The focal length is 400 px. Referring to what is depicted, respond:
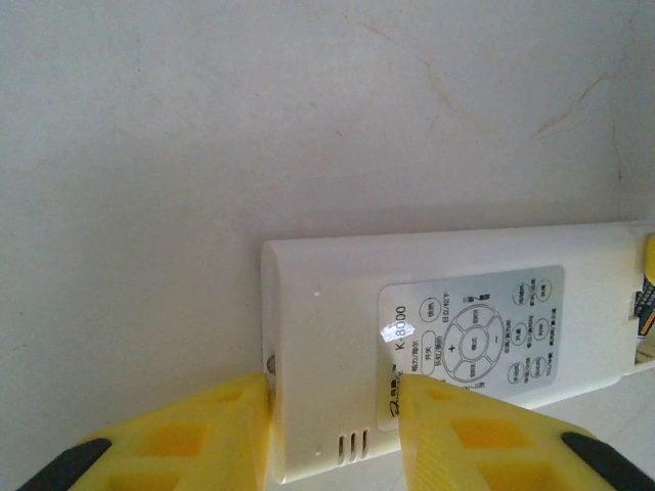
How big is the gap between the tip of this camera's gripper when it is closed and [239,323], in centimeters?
2.8

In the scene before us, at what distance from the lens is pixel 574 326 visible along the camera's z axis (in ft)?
0.382

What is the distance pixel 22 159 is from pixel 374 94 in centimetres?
7.7

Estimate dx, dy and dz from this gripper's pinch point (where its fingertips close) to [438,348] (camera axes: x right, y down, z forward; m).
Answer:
(0.025, -0.010, 0.003)

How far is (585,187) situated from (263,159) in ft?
0.367

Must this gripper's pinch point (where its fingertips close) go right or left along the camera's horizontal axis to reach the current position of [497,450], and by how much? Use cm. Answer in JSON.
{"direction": "right", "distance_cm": 2.4}

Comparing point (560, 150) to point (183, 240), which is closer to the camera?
point (183, 240)

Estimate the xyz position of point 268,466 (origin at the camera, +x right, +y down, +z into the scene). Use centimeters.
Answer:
(-1.5, 5.6, 10.0)

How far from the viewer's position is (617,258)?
122 millimetres

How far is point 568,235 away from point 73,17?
0.131 metres

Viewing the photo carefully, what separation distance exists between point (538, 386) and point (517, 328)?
2.1 centimetres

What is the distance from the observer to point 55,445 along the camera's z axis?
83 mm

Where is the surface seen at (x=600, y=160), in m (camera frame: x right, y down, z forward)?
(0.094, -0.029, 0.137)

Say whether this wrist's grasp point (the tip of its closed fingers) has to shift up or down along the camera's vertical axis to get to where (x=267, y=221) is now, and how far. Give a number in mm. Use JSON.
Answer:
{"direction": "up", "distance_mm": 40}

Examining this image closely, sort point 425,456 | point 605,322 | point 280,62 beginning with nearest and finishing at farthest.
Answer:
point 425,456, point 280,62, point 605,322

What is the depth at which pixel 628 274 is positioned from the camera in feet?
0.411

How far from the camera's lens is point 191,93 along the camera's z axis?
84 millimetres

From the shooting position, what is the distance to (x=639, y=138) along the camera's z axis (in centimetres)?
14.4

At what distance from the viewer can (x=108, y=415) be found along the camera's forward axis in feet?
0.282

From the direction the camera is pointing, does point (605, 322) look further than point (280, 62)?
Yes

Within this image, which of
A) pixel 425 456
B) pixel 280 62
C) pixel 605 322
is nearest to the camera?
pixel 425 456

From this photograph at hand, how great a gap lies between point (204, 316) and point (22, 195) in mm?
42

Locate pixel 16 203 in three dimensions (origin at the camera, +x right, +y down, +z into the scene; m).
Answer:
(-0.058, -0.008, 0.075)

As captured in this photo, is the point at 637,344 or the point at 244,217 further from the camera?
the point at 637,344

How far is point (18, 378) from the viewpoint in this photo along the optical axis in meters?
0.079

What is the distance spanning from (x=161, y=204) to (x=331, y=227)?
0.130 feet

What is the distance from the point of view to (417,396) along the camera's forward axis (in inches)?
3.07
